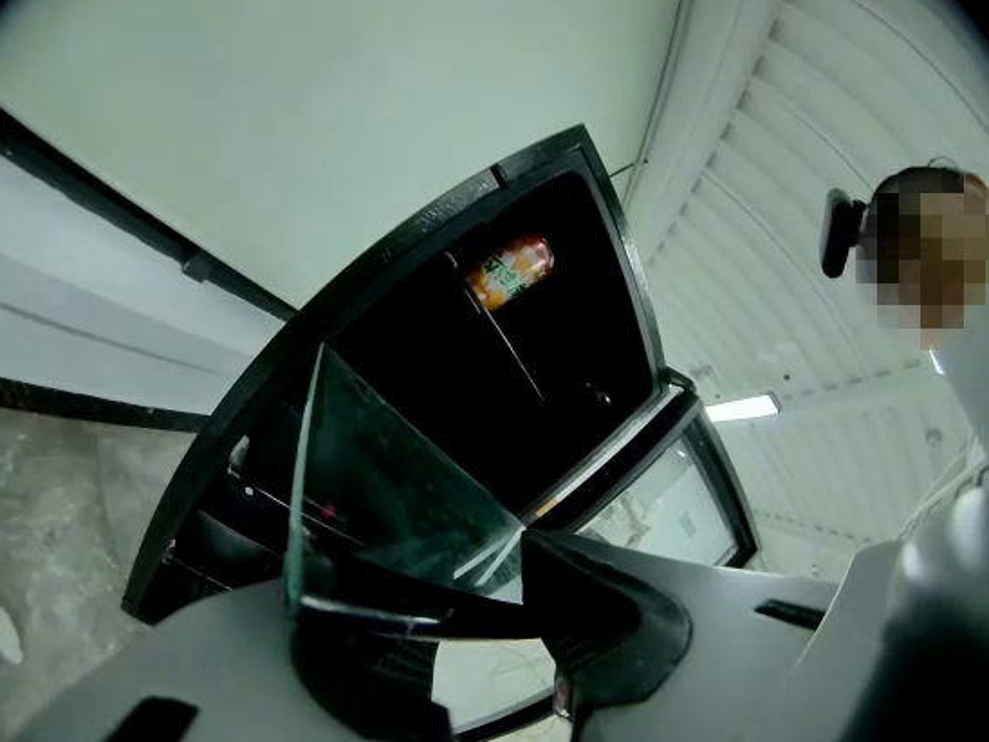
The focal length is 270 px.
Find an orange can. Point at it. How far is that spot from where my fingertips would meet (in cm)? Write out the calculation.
Where the fingertips would meet: at (500, 529), depth: about 11.0 cm
Orange can: at (513, 269), depth: about 28.1 cm
Ahead = object depth - fingertip depth = 28.1 - 11.0 = 17.1 cm
Right of the fingertips: about 2.7 cm
Down from the fingertips: about -20.2 cm
Distance = sqrt(ahead^2 + right^2 + down^2) = sqrt(17.1^2 + 2.7^2 + (-20.2)^2) = 26.6 cm
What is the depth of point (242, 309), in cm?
66.8
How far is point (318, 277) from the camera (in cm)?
80.1
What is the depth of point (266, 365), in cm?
17.9
